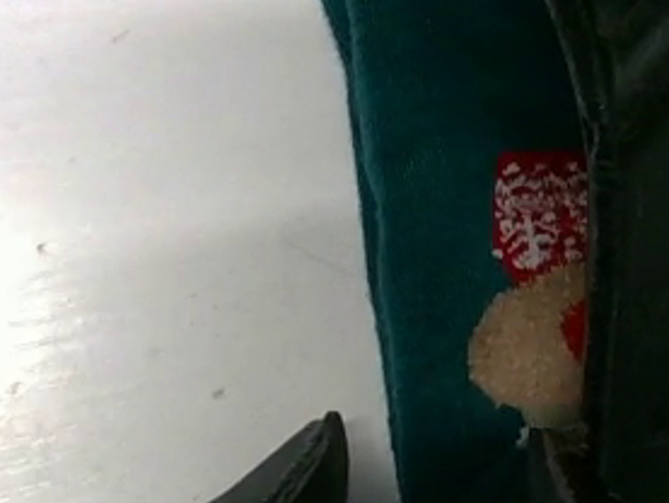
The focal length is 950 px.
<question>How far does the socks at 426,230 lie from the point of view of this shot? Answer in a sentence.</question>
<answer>The camera is separated from the socks at 426,230 by 15.8 cm.</answer>
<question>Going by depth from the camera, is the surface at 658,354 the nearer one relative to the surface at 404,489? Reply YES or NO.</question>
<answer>YES.</answer>
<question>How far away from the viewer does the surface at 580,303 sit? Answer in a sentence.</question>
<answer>The z-distance from the camera to the surface at 580,303 is 15.7 cm.</answer>
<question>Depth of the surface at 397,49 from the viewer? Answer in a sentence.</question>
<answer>From the look of it, the surface at 397,49 is 16.3 cm from the camera.</answer>
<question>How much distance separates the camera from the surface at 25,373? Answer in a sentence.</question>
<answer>The distance from the camera to the surface at 25,373 is 14.8 cm.</answer>
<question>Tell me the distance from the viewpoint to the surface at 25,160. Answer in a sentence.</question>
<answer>From the viewpoint of this photo, the surface at 25,160 is 15.5 cm away.</answer>
